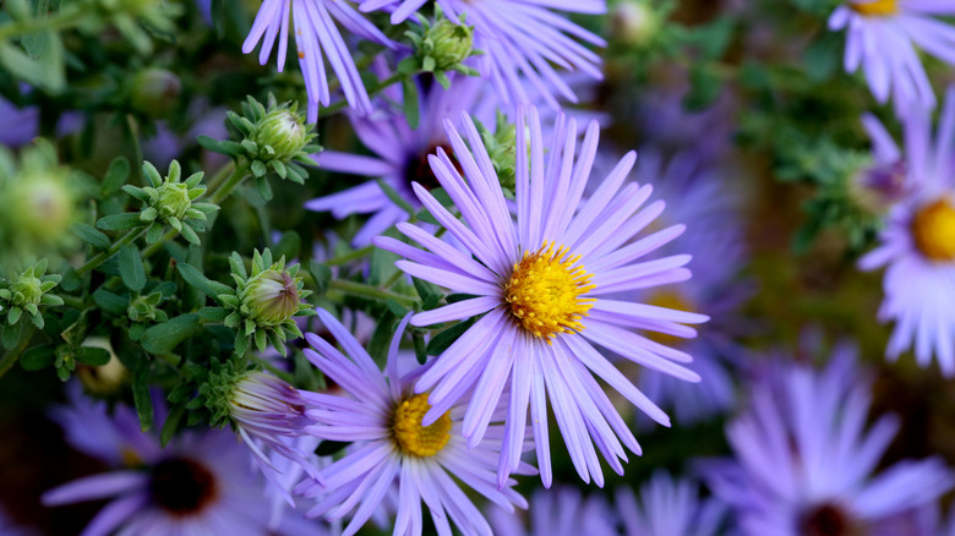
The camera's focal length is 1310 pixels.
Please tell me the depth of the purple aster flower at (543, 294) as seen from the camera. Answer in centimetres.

Roughly 11.9 centimeters.

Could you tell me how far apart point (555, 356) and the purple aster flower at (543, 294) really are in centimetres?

I'd say 0.7 centimeters.

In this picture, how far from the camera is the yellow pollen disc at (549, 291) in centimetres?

12.0 centimeters, roughly.

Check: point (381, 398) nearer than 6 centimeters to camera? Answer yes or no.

no

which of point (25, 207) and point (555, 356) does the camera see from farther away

Point (555, 356) is further.

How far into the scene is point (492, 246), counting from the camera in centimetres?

11.8 centimeters or so.

